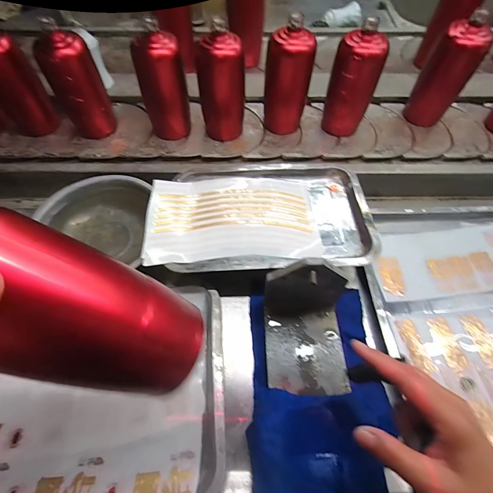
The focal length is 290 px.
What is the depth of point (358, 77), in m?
0.499
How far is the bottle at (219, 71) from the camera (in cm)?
51.7
